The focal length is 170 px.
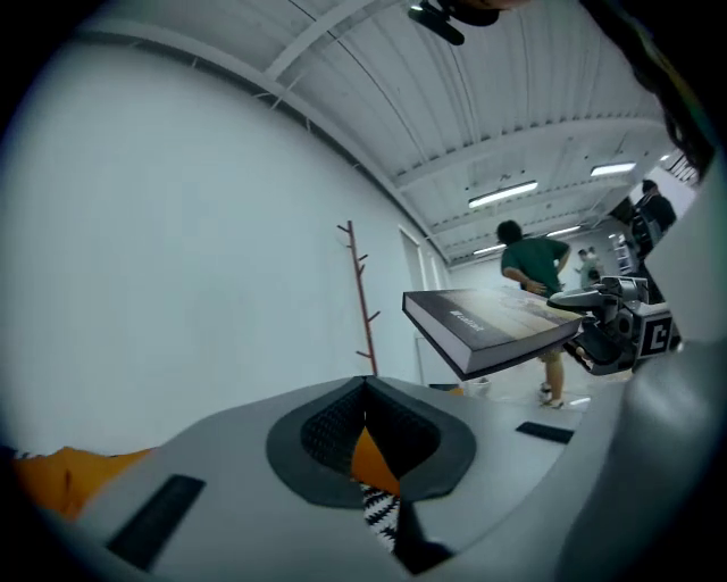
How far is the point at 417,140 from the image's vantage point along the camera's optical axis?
1.54 meters

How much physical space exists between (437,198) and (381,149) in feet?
4.96

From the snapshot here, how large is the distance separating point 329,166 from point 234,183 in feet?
3.43

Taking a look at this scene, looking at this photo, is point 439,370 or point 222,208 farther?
point 439,370

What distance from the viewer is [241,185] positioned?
73.2 cm

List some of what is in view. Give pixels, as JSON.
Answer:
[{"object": "book", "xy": [500, 323]}]

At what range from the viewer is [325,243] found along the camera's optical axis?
1156 mm

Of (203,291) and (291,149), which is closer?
(203,291)

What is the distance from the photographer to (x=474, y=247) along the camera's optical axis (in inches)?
181.54

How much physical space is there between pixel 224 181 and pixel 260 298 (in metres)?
0.66

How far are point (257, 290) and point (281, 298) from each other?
12.3 cm

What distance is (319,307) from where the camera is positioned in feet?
3.25

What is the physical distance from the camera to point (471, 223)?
11.177ft

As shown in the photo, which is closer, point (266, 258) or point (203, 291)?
point (203, 291)

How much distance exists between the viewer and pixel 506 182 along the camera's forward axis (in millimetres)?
2115

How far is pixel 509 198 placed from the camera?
8.534ft

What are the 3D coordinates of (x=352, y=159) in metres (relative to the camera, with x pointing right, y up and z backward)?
(-0.128, 1.605, -1.768)

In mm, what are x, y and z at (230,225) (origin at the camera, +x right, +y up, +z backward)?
(-637, 321, -670)
